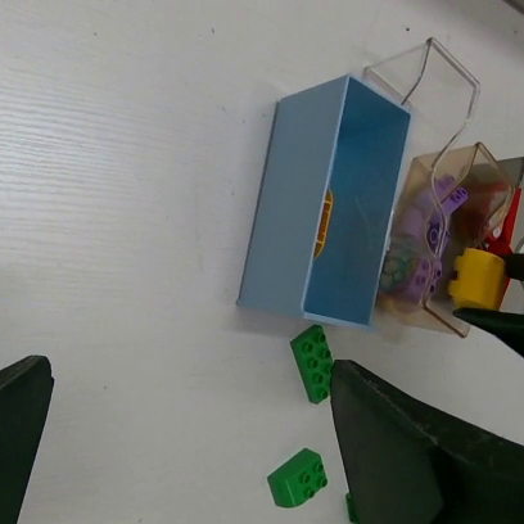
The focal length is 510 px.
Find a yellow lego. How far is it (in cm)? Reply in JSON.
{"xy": [479, 285], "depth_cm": 29.8}
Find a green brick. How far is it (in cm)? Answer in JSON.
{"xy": [299, 478], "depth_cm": 42.8}
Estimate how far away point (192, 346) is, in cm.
37.6
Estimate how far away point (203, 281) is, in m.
0.375
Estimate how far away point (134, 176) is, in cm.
33.6
